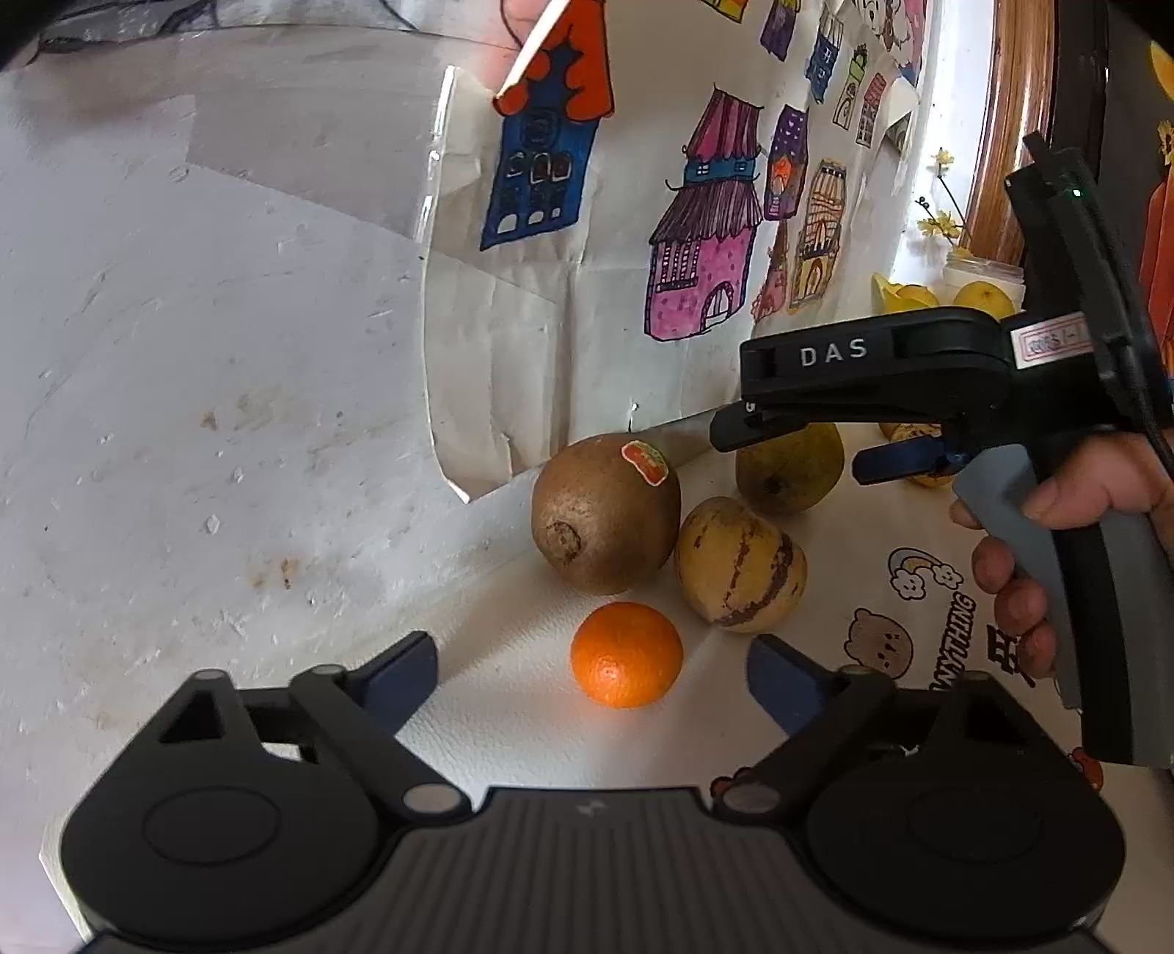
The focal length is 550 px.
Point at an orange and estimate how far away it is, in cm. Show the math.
Location: (626, 652)
Edge pixels: (569, 655), (684, 655)
Apparent size = 684 - 569 = 115 px
Actual size ≈ 3.5 cm
Depth = focal length * actual size / apparent size = 550 * 3.5 / 115 = 16.7 cm
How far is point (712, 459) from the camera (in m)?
0.298
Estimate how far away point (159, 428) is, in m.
0.090
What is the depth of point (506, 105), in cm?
11.0
